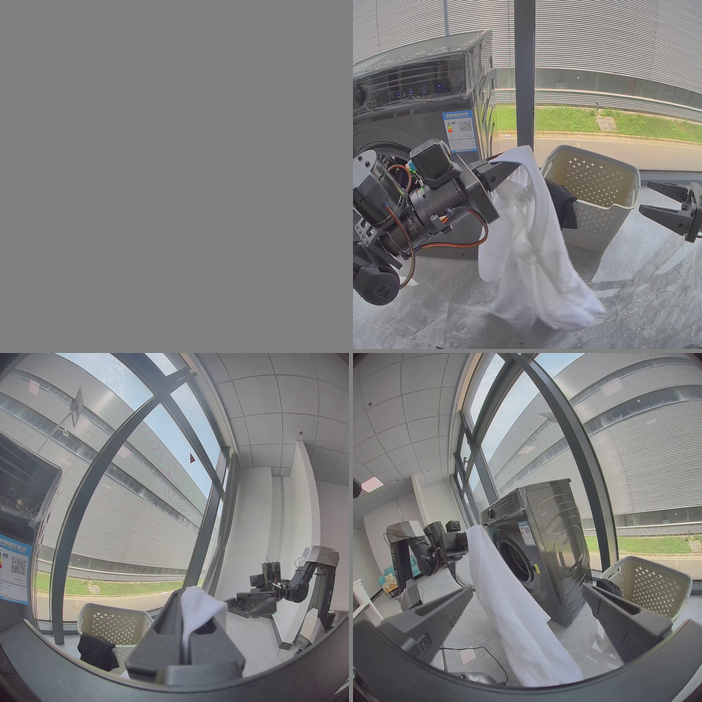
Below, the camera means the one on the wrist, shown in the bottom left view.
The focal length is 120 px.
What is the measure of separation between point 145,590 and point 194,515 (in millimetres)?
1035

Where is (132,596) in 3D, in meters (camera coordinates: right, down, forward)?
(-0.353, 0.565, 0.852)

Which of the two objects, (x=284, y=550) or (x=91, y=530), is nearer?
(x=91, y=530)

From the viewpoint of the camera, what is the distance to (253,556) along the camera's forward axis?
1.68 metres

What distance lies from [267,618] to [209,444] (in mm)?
3189

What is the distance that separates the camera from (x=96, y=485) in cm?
50.6

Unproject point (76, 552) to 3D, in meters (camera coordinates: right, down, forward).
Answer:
(-0.555, 0.142, 0.548)

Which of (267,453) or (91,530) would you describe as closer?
(91,530)

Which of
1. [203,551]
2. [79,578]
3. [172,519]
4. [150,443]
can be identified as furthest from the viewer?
[203,551]

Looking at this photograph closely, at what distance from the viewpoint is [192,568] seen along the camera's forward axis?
153.1 cm

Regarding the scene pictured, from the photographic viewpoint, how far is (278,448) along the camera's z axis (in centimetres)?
143.5

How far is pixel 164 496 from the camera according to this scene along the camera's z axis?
1065 mm

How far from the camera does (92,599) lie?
0.58 metres

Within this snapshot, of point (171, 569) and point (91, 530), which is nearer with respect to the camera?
point (91, 530)

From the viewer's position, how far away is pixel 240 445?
5.854 feet

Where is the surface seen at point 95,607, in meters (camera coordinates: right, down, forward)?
(-0.441, 0.435, 0.496)

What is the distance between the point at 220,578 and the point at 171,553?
1.19 m

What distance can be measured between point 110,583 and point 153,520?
23.28 inches

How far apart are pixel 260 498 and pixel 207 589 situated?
1.92 m

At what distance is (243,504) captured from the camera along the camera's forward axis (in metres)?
2.03

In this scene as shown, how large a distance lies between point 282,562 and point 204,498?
1803 millimetres

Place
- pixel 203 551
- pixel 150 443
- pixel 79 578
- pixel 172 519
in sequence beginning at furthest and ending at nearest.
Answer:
pixel 203 551 > pixel 172 519 > pixel 150 443 > pixel 79 578

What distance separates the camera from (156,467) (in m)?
0.95
